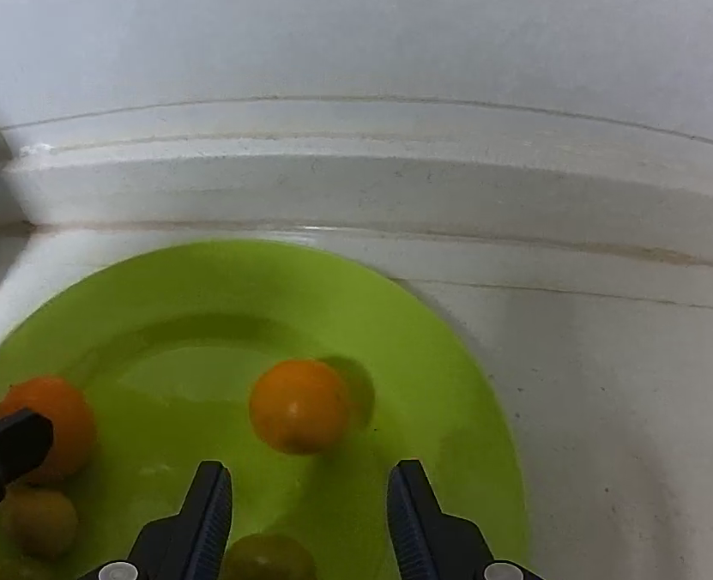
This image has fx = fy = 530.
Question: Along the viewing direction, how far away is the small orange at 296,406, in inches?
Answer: 6.2 inches

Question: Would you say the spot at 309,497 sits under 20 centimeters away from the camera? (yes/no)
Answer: yes

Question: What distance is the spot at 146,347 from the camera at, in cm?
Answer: 20.2 centimeters

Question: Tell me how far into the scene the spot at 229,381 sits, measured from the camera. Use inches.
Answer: 7.6 inches

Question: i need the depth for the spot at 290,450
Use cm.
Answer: 16.1 centimeters

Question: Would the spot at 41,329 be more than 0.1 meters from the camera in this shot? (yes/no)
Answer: yes

